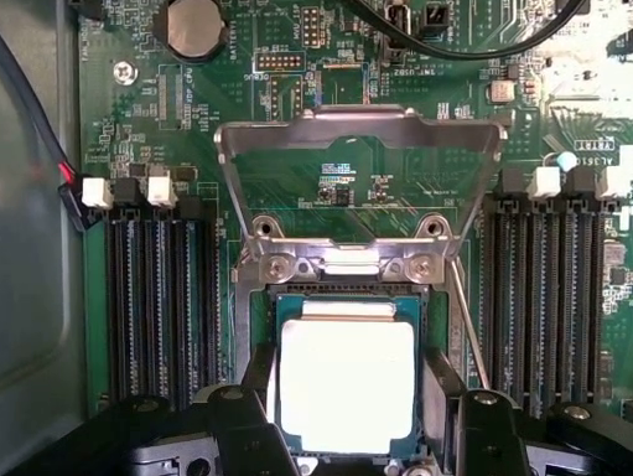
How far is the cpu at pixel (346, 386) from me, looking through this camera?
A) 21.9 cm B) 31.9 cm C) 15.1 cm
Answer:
C)
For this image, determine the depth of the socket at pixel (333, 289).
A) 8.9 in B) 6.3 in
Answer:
B)
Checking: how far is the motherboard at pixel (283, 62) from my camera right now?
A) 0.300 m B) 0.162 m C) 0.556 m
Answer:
B)
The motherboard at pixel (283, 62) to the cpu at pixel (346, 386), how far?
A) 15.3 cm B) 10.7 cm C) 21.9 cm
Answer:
B)
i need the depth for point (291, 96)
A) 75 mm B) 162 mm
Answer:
B)
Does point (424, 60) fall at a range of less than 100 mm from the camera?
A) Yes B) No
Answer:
B)
